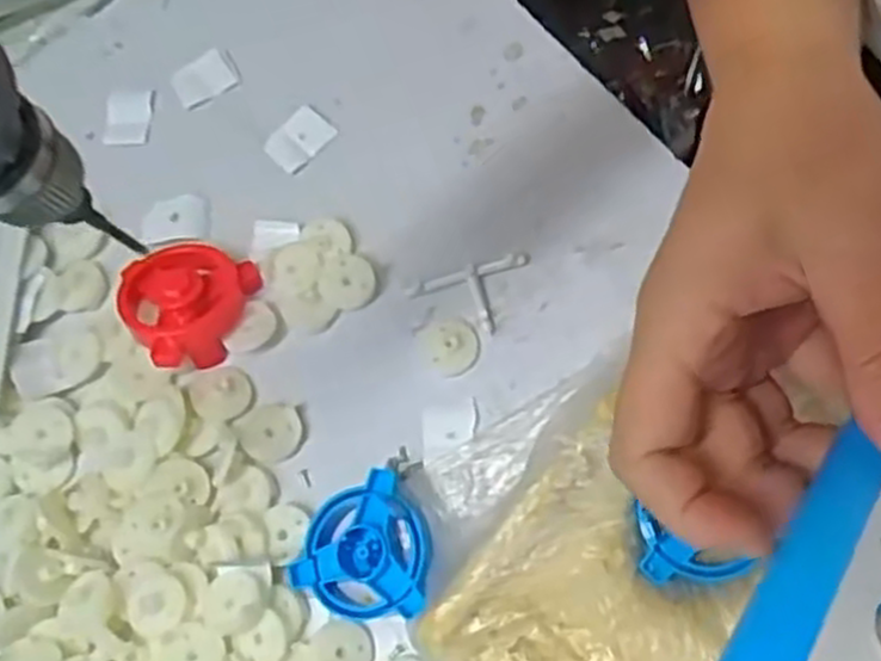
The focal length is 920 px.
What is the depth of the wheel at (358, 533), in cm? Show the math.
Edges: (371, 469), (370, 619)
Real size ≈ 5.6 cm
Size in pixels = √((371 - 370)² + (619 - 469)²) = 150 px
Depth = focal length · real size / size in pixels = 920 · 5.6 / 150 = 34.3 cm
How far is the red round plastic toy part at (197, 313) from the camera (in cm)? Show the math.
Edges: (117, 287), (261, 287)
Real size ≈ 5.9 cm
Size in pixels = 261 - 117 = 144 px
Depth = focal length · real size / size in pixels = 920 · 5.9 / 144 = 37.7 cm
